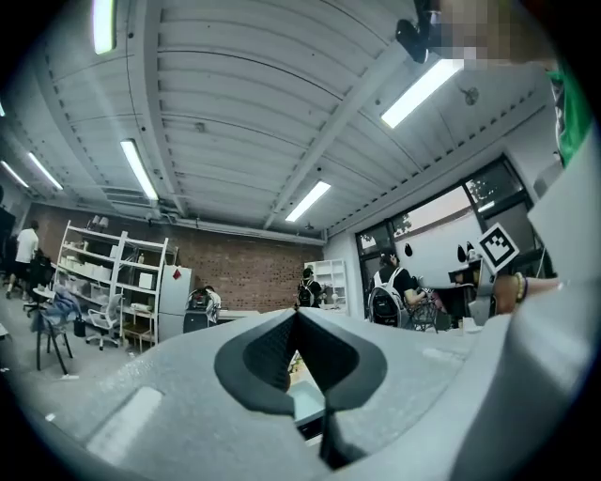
[INFO] the surface at (420, 212) / the surface at (353, 155) distance: 1.86 m.
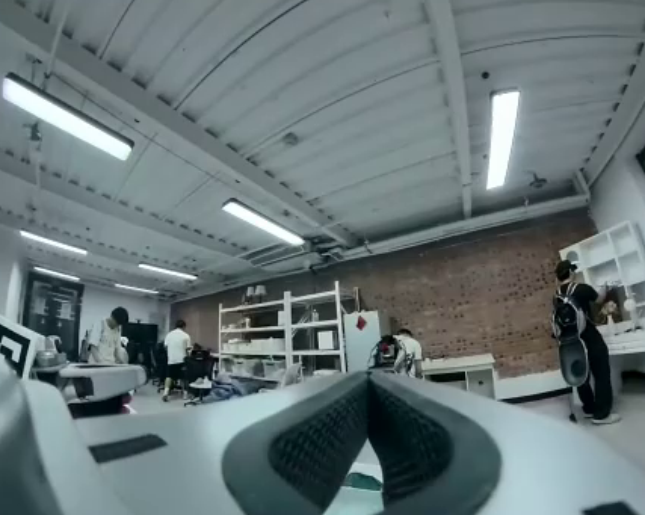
[INFO] the surface at (536, 213) / the surface at (482, 218) distance: 0.83 m.
